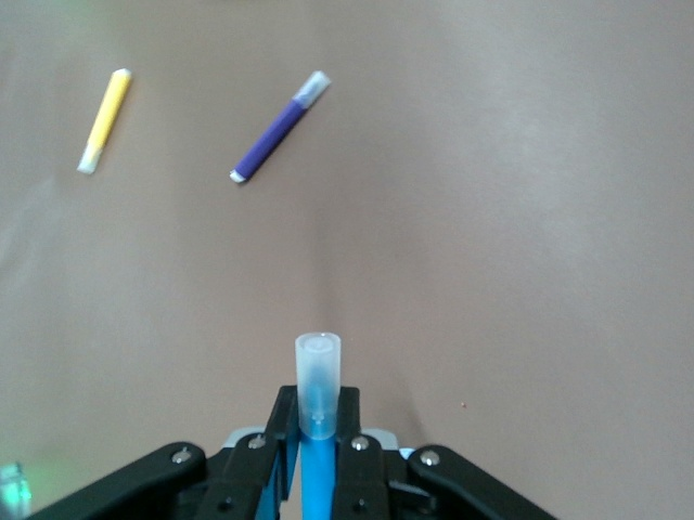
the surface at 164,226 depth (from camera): 45.1 cm.
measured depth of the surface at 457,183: 34.1 cm.
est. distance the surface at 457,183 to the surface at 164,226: 30.8 cm.
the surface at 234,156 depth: 43.1 cm.
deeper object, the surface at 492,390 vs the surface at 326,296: The surface at 326,296.
